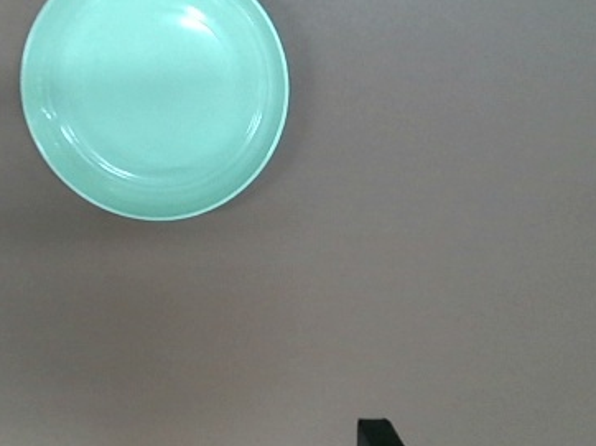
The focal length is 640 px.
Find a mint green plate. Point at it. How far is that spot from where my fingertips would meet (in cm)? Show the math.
Where the fingertips would meet: at (169, 432), depth ≈ 16.4 cm
Mint green plate: at (155, 84), depth ≈ 48.9 cm
Ahead = object depth − fingertip depth = 48.9 − 16.4 = 32.5 cm
Right of the fingertips ≈ -3.2 cm
Down from the fingertips ≈ -14.8 cm
Total distance = √(ahead² + right² + down²) = √(32.5² + (-3.2)² + (-14.8)²) = 35.9 cm
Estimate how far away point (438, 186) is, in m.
0.50
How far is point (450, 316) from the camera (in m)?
0.53
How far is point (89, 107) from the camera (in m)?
0.50
